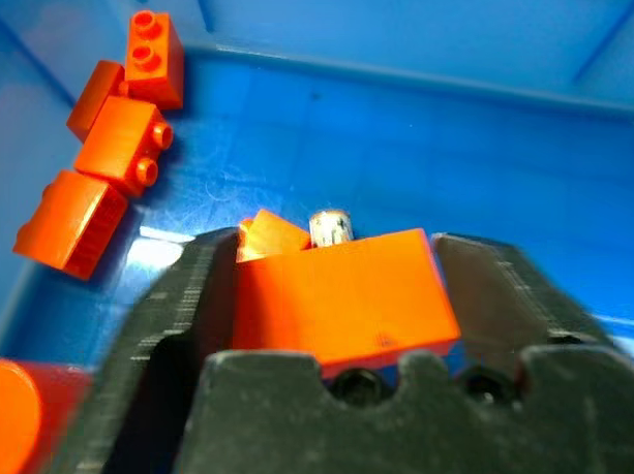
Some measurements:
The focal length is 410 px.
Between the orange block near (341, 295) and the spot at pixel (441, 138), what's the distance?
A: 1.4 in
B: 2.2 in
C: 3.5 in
C
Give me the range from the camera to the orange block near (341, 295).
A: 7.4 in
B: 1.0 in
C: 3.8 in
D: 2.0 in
C
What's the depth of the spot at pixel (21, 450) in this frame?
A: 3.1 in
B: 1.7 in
A
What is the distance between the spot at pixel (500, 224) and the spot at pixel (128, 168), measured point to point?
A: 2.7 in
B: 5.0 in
B
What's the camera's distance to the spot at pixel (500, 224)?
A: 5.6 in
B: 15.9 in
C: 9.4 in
A
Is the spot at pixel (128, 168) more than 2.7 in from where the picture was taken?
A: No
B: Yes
B
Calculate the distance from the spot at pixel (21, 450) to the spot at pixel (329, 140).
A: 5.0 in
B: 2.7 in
A
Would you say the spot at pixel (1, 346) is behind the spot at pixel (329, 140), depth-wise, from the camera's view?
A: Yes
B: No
B
